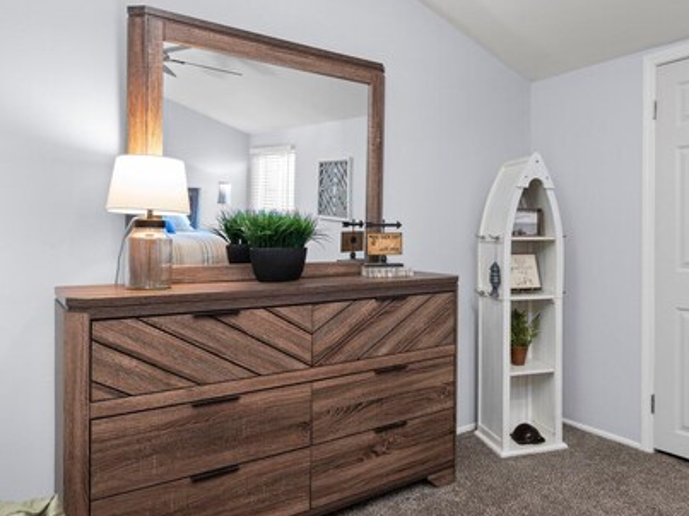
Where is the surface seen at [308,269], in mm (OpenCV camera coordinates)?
(-153, 48, 2551)

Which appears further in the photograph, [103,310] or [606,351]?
[606,351]

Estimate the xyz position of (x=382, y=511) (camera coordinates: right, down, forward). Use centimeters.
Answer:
(16, 104, 228)

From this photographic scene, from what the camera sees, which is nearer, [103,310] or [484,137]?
[103,310]

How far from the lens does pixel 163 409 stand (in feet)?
6.08

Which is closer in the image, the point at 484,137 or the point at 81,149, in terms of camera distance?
the point at 81,149

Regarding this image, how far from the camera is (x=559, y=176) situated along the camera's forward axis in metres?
3.18

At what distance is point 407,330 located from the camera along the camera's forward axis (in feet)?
7.65

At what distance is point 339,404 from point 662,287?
5.89ft

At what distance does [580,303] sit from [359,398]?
1618 millimetres

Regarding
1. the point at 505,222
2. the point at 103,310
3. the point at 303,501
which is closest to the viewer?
the point at 103,310

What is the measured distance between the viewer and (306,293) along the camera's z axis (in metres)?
2.07

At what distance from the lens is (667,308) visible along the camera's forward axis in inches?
104

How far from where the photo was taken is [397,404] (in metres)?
2.31

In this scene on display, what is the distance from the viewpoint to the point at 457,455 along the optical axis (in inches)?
110

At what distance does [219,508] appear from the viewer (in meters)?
1.96

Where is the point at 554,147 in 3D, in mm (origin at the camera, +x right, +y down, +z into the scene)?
(1307, -686, 3214)

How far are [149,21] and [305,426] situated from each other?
1640 millimetres

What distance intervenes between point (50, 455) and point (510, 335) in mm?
2082

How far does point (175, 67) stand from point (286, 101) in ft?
1.59

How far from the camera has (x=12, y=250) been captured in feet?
6.82

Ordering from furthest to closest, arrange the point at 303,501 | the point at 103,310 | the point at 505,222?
the point at 505,222
the point at 303,501
the point at 103,310

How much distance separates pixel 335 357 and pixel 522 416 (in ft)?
5.00
